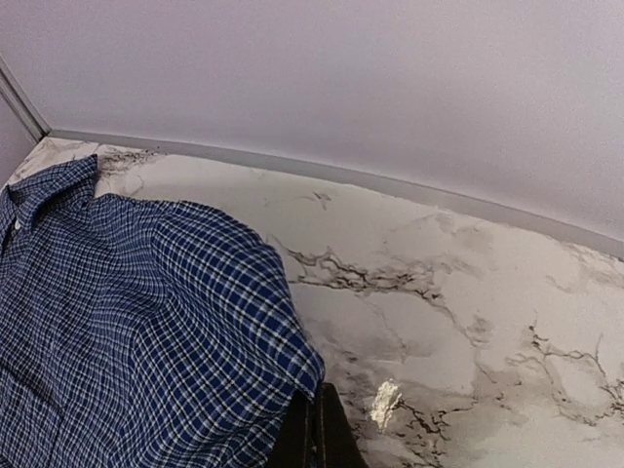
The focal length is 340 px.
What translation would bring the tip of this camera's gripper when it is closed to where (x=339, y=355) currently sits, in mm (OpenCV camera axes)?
(19, 17, 84)

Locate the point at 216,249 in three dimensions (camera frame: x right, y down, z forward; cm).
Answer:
(-3.8, 0.8, 14.3)

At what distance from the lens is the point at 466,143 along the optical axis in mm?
206

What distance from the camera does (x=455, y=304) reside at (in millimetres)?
183

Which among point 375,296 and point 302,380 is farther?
point 375,296

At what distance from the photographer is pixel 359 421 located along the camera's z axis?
155 mm

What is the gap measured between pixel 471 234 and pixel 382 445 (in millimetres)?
143

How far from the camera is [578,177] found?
17.7cm

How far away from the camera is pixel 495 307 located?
17.6 centimetres

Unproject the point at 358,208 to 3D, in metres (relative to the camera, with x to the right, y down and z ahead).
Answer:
(0.038, -0.016, 0.234)

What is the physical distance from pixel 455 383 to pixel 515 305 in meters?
0.062

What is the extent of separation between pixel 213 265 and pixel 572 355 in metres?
0.209

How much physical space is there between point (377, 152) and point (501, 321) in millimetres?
150

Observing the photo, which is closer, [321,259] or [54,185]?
[321,259]

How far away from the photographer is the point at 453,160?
0.222m

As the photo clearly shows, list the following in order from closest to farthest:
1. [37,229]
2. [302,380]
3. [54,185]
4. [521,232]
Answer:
[302,380], [521,232], [37,229], [54,185]

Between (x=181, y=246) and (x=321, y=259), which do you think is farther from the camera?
(x=321, y=259)

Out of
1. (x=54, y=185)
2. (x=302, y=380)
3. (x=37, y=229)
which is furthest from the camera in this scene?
(x=54, y=185)

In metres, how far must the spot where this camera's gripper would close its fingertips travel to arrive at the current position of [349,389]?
0.083

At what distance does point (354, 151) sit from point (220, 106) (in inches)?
4.87

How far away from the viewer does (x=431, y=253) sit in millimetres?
205

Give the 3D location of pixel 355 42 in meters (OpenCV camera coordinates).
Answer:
(0.032, -0.116, 0.183)

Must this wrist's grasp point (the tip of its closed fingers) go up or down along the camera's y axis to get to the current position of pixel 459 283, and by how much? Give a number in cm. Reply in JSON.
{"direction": "up", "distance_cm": 2.0}

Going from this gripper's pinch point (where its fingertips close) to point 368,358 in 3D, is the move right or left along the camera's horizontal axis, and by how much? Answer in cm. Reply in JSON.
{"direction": "right", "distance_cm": 3.4}

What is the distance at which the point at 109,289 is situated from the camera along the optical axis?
20.5cm

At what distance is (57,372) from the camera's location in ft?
0.575

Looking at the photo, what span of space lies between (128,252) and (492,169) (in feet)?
0.856
